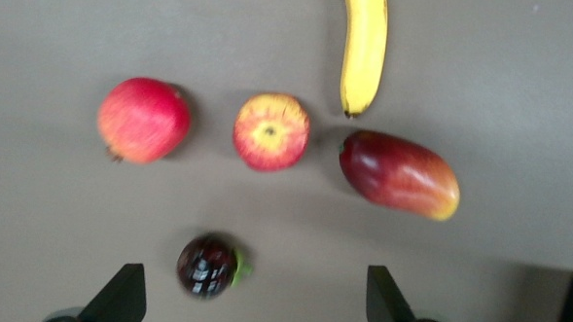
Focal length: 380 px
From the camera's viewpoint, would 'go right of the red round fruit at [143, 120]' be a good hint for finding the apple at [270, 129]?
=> Yes
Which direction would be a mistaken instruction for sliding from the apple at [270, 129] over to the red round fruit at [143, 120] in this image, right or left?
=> Right
